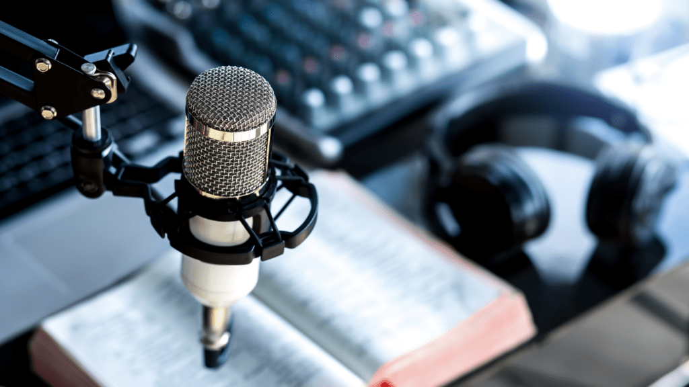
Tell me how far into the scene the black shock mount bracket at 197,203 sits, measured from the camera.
57.9 centimetres

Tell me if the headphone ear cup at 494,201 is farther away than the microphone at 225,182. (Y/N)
Y

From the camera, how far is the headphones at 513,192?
80.8 centimetres

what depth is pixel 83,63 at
56.5 centimetres

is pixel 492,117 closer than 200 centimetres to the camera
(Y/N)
Y

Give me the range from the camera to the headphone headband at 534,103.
92.5 centimetres

